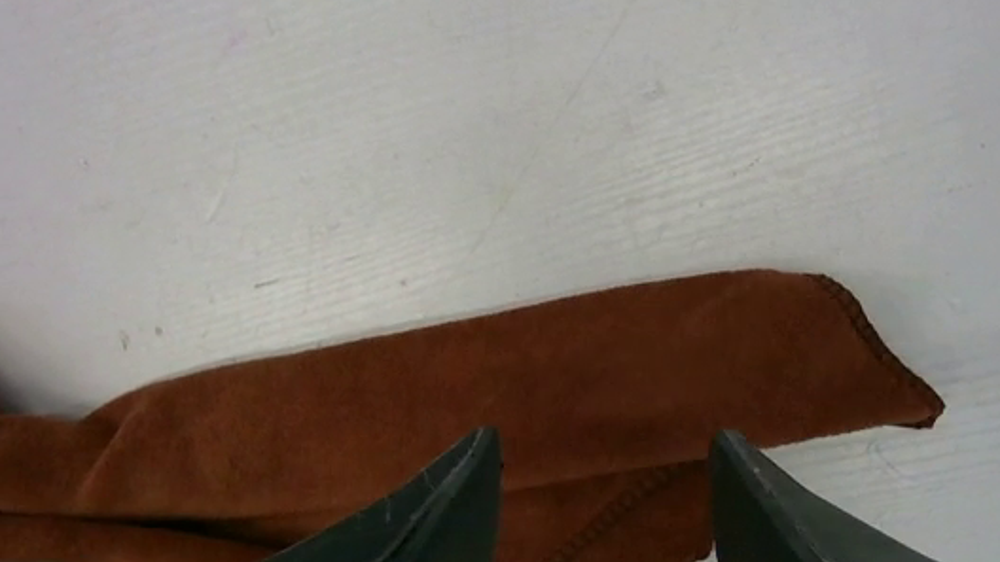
Distance between end-effector fingertips and the cloth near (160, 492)? Reply in plain English.
roughly 19.6 cm
